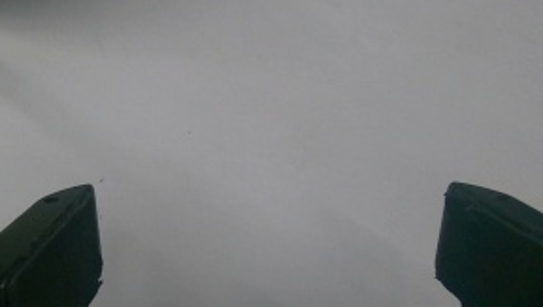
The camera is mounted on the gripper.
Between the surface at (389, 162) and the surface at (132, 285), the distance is 11 cm.
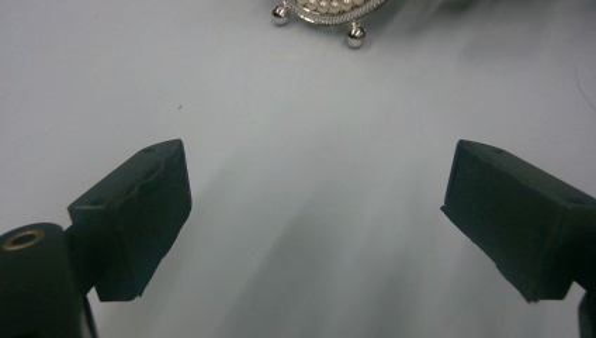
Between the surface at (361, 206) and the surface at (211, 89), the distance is 11 cm.
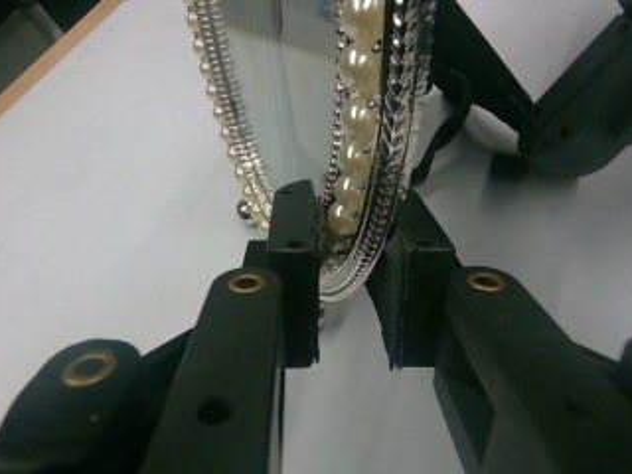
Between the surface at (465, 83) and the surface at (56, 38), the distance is 177 cm.
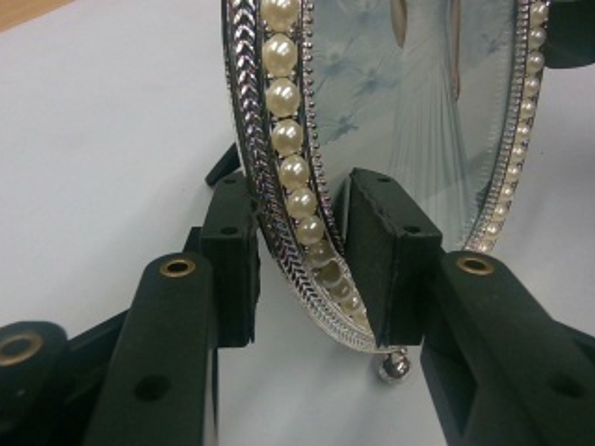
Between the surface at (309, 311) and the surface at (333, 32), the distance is 7 cm.
